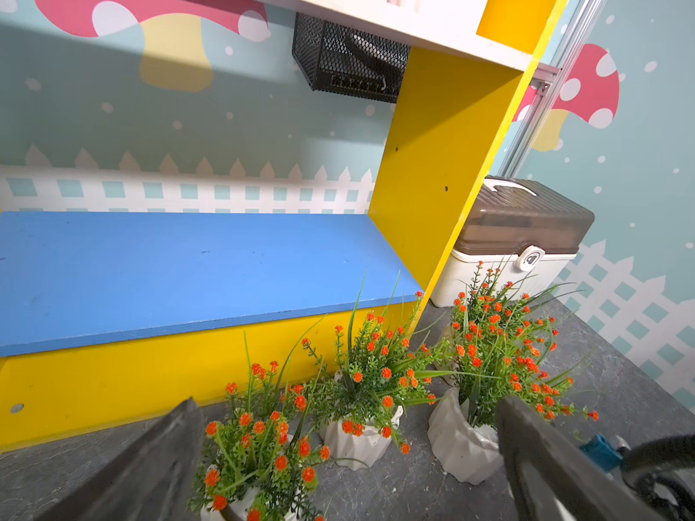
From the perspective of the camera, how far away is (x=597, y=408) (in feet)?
1.615

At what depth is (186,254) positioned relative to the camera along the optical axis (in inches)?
13.83

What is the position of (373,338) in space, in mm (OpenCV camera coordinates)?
(27, 73, 294)

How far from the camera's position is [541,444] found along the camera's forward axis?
0.230 ft

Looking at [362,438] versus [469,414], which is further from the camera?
[469,414]

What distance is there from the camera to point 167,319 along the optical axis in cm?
27.8

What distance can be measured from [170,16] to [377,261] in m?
0.462

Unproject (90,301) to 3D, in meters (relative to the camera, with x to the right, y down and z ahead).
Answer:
(-0.241, 0.036, 0.274)

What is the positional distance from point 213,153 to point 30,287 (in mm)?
355

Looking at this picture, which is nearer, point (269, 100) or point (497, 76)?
point (497, 76)

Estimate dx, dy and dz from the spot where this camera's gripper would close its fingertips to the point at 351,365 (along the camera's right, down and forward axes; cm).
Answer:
(0.4, 4.6, 18.4)

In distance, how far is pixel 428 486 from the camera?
350 millimetres

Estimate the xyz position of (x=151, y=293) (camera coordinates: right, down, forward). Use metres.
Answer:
(-0.199, 0.031, 0.296)

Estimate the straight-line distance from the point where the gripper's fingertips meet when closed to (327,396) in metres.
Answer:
0.207

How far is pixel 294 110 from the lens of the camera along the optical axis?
56.6 centimetres

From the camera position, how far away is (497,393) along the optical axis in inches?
11.55

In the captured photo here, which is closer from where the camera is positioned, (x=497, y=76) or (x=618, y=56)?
(x=497, y=76)

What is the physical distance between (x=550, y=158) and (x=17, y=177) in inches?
44.19

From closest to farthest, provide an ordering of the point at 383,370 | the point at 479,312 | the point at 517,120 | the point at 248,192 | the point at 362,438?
the point at 383,370 < the point at 362,438 < the point at 479,312 < the point at 248,192 < the point at 517,120

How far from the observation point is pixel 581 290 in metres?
0.720

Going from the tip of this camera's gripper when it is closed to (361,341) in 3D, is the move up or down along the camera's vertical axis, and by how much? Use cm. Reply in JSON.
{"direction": "down", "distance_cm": 3.4}

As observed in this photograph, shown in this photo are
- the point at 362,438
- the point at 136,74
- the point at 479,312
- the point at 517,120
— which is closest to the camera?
the point at 362,438

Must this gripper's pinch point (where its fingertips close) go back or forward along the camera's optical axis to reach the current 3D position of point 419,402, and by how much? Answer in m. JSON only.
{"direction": "forward", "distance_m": 0.180}

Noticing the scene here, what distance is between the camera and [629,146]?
619 mm

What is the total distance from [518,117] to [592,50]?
18.6cm

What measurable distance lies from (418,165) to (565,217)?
0.362m

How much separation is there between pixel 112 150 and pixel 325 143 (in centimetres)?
38.3
